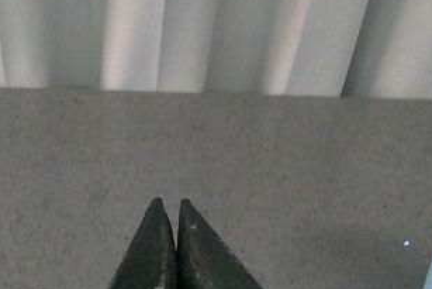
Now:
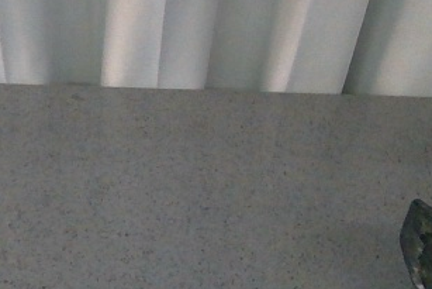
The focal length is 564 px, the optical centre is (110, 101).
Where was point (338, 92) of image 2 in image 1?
[337, 94]
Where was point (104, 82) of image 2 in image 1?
[104, 85]
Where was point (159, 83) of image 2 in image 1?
[159, 86]
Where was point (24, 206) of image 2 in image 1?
[24, 209]
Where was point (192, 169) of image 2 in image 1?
[191, 172]
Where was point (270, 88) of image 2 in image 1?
[270, 90]
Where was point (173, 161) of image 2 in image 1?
[173, 164]
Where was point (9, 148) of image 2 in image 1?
[8, 151]
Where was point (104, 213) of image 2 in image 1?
[104, 216]
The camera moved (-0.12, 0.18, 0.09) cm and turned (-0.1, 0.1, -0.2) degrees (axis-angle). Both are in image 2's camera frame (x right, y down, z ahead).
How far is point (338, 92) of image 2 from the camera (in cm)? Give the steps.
In image 1: (337, 94)
Lens distortion: small
Without the rotation = (337, 94) rotated by (0.1, -0.1, 0.2) degrees = (336, 94)
Parallax in x = 336 - 338 = -2 px, too small to triangulate
Depth ~ 66.2 cm
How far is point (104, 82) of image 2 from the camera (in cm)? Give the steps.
In image 1: (104, 85)
Lens distortion: small
Without the rotation = (104, 85) rotated by (0.1, -0.1, 0.2) degrees = (103, 84)
Parallax in y = 84 - 82 = 2 px, too small to triangulate
Depth ~ 66.6 cm
